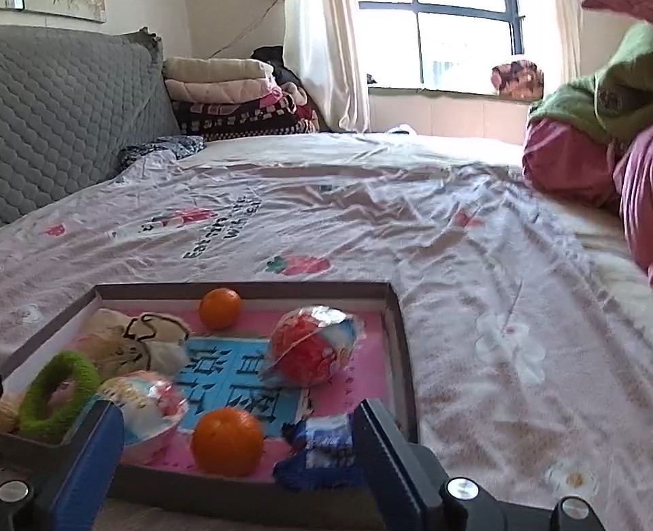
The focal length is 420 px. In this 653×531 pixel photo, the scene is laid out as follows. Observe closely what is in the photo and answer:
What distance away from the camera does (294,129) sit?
1.930m

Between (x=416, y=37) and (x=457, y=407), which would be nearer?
(x=457, y=407)

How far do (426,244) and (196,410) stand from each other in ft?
1.231

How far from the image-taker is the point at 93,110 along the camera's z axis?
1.179 meters

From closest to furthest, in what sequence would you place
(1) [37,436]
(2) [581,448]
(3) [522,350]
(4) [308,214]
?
(1) [37,436] < (2) [581,448] < (3) [522,350] < (4) [308,214]

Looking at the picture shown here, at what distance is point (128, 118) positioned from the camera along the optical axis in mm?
1385

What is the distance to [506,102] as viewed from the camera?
2.611m

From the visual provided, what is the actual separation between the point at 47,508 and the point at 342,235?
528 mm

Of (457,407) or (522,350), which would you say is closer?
(457,407)

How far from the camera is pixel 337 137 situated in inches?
64.61

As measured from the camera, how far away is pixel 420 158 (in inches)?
44.57

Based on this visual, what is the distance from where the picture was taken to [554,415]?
0.249m

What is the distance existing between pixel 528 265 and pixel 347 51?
2383mm

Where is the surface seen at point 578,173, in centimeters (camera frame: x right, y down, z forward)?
(53.5, -19.6, 74.4)

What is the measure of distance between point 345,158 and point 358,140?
424 millimetres

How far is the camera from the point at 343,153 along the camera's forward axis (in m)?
1.281

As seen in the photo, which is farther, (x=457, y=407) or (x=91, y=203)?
(x=91, y=203)

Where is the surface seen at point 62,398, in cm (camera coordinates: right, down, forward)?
(-18.6, 9.5, 24.4)

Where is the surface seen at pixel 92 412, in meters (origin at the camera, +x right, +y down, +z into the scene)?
(-0.061, 0.039, 0.094)

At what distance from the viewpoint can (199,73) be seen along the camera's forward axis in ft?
5.817

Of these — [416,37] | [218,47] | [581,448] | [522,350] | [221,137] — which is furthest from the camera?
[416,37]

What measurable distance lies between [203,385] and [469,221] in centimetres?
46.5

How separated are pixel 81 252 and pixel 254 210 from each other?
0.280m
